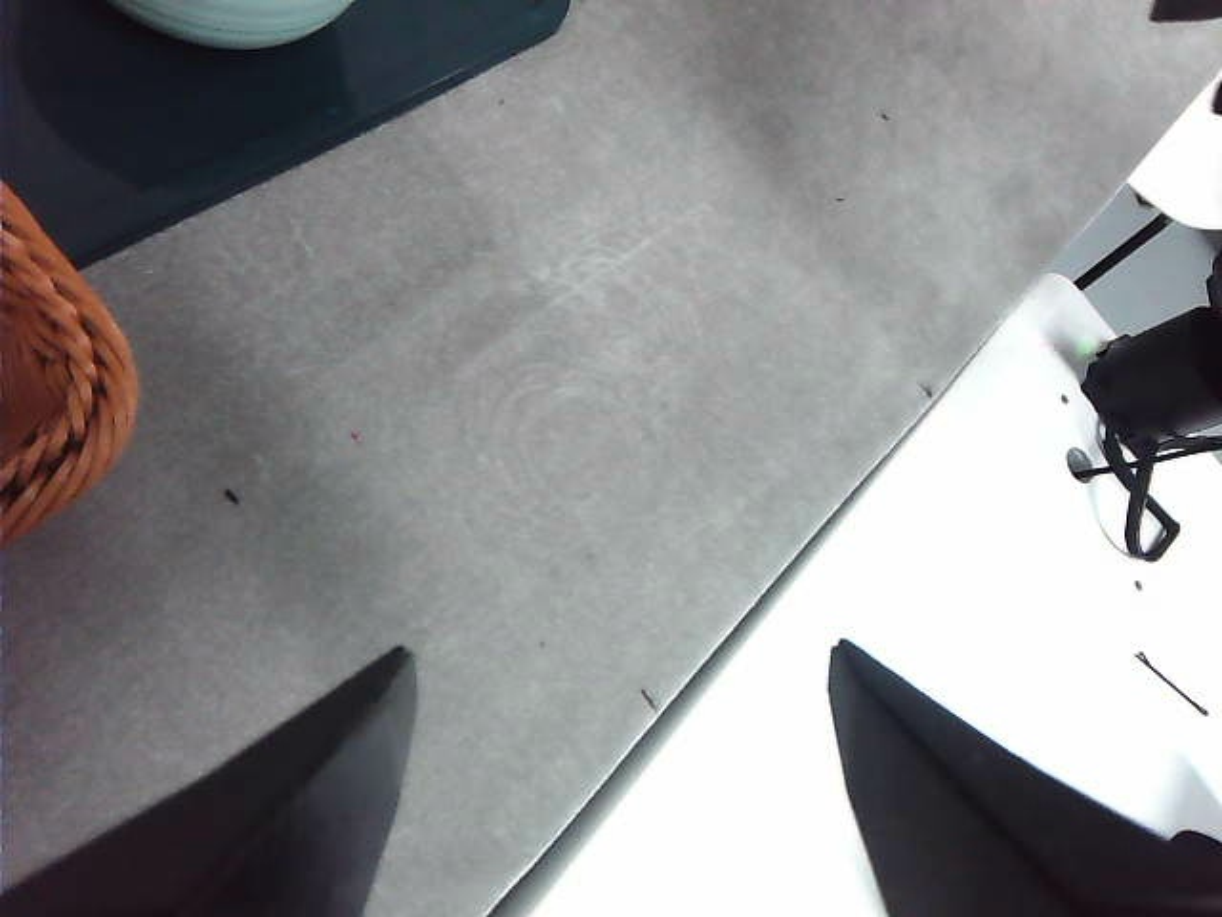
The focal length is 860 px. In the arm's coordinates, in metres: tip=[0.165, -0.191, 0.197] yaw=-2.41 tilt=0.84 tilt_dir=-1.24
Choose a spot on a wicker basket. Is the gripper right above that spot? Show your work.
Wicker basket: pixel (69, 390)
Going straight down, the gripper lands at: (399, 754)
Error right in the image ≈ -0.098 m
Error up in the image ≈ 0.075 m
Image right, in the arm's axes = (cos(yaw), sin(yaw)) = (cos(-2.41), sin(-2.41)) = (-0.744, -0.668)
Image up, in the arm's axes = (-sin(yaw), cos(yaw)) = (0.668, -0.744)
Move = error right × image right + error up × image up = -0.098 × (-0.744, -0.668) + 0.075 × (0.668, -0.744) = (0.123, 0.010) m
Goal = tip + move = (0.165, -0.191) + (0.123, 0.010) = (0.288, -0.181) m
Length of the move = √(0.123² + 0.010²) = 0.123 m
Lined up (within 0.02 m)? 0.123 ≥ 0.02, so no
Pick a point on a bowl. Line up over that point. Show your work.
Bowl: pixel (256, 33)
Going straight down, the gripper lands at: (399, 754)
Error right in the image ≈ -0.078 m
Error up in the image ≈ 0.235 m
Image right, in the arm's axes = (cos(yaw), sin(yaw)) = (cos(-2.41), sin(-2.41)) = (-0.744, -0.668)
Image up, in the arm's axes = (-sin(yaw), cos(yaw)) = (0.668, -0.744)
Move = error right × image right + error up × image up = -0.078 × (-0.744, -0.668) + 0.235 × (0.668, -0.744) = (0.215, -0.123) m
Goal = tip + move = (0.165, -0.191) + (0.215, -0.123) = (0.380, -0.314) m
Length of the move = √(0.215² + (-0.123)²) = 0.248 m
Lined up before the move (within 0.02 m)? 0.248 ≥ 0.02, so no
